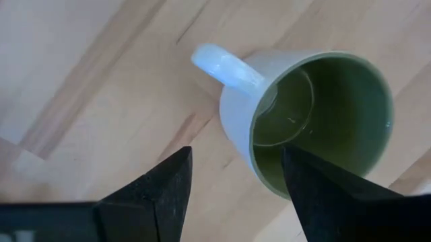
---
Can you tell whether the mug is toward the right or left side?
right
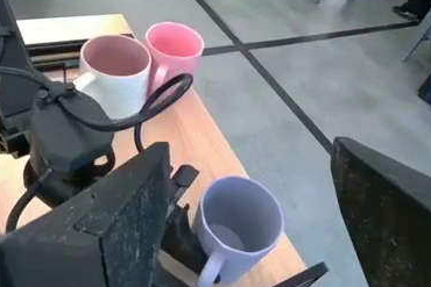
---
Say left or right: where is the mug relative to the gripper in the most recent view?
left
